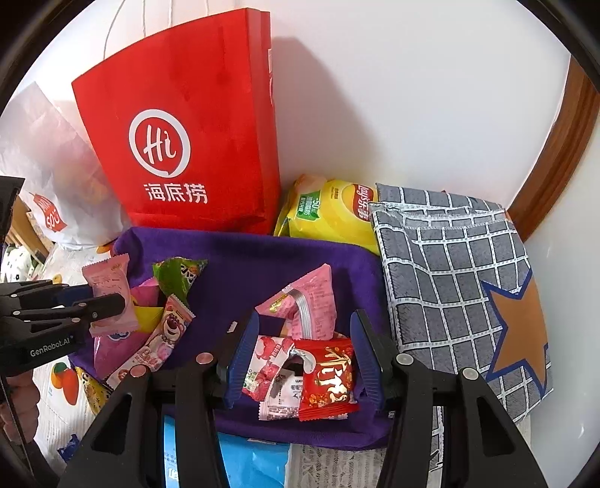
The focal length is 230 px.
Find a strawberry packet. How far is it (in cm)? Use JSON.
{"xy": [266, 371], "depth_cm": 17.2}
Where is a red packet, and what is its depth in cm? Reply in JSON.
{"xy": [330, 379], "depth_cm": 16.3}
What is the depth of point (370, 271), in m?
0.24
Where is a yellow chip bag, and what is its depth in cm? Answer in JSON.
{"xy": [330, 214], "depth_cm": 28.1}
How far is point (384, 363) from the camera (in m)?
0.07
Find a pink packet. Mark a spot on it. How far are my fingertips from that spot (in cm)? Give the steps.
Where the fingertips would meet: pixel (307, 319), depth ≈ 12.9 cm
Pink packet: pixel (308, 304), depth ≈ 19.2 cm
Ahead = object depth - fingertip depth = 19.2 - 12.9 = 6.3 cm
Right of the fingertips ≈ 0.1 cm
Down from the fingertips ≈ 0.5 cm
Straight-line distance = √(ahead² + right² + down²) = √(6.3² + 0.1² + 0.5²) = 6.3 cm
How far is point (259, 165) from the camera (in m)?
0.20
